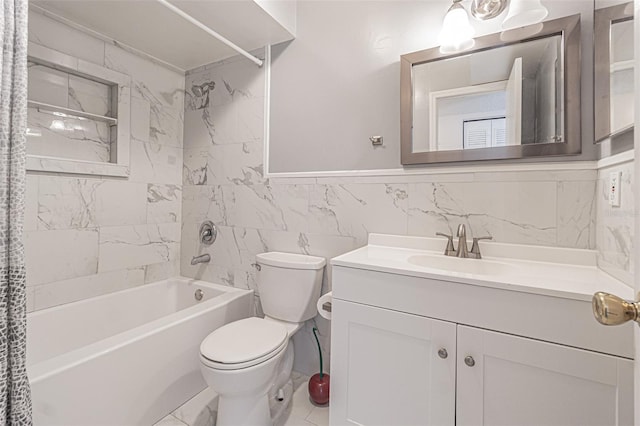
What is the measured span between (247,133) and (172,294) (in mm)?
1368

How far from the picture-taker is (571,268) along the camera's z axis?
45.6 inches

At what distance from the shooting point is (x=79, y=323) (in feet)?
5.82

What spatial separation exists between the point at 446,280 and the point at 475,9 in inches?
48.3

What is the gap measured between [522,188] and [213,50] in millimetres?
2096

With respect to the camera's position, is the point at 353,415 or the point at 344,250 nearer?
the point at 353,415

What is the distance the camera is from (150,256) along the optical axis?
2.20m

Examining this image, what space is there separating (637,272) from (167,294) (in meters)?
2.51

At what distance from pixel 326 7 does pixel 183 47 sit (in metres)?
1.03

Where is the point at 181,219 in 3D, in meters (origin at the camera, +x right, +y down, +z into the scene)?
(-1.14, 0.05, 2.40)

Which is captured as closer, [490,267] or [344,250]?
[490,267]

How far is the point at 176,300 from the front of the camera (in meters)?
2.26

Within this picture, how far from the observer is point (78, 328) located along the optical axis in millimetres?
1766

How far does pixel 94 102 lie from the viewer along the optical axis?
1.93 m

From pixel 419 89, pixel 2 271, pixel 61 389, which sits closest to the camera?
pixel 2 271

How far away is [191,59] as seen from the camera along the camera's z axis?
219cm

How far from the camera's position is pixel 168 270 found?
7.63ft

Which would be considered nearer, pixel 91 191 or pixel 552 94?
pixel 552 94

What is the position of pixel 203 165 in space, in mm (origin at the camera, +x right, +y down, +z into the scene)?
(-914, -373, 2281)

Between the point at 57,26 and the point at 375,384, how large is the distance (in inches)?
100

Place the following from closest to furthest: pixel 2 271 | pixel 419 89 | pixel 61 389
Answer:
pixel 2 271 → pixel 61 389 → pixel 419 89

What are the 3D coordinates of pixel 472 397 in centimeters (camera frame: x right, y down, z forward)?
(52, 62, 98)

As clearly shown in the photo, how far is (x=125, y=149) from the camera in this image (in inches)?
79.4
